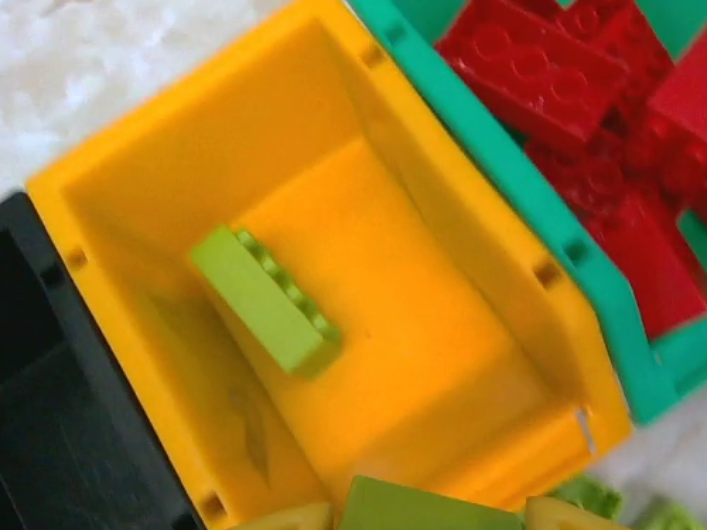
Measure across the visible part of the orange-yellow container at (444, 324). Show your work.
Real size ~ 11.9 cm
Edge pixels: (154, 425), (496, 194)
Size in pixels = sqrt((496 - 154)**2 + (425 - 194)**2) = 413 px
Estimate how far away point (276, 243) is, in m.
0.246
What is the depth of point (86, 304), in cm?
16.8
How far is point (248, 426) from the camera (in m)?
0.194
